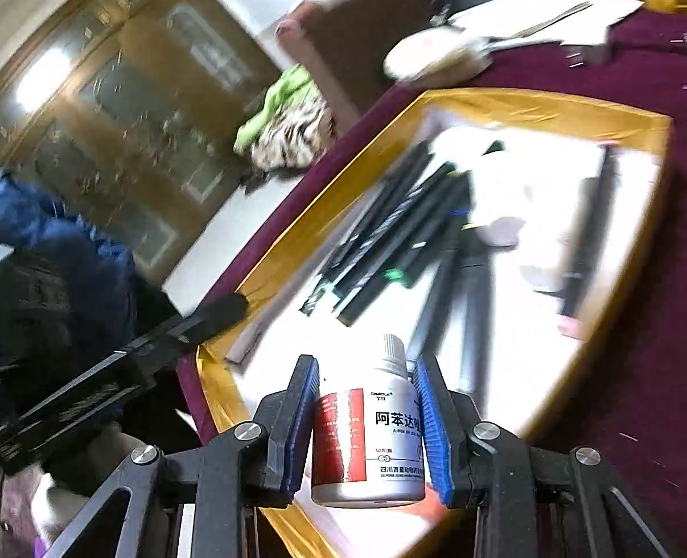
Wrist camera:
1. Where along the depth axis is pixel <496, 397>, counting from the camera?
15.1cm.
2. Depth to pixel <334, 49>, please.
113.8cm.
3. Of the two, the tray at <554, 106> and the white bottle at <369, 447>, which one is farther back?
The tray.
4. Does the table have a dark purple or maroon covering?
Yes, it does
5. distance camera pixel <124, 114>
222.8cm.
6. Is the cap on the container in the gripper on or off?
On, it's closed
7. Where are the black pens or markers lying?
In the gold-rimmed tray
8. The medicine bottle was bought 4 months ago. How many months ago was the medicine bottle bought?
The medicine bottle was bought 4 months ago.
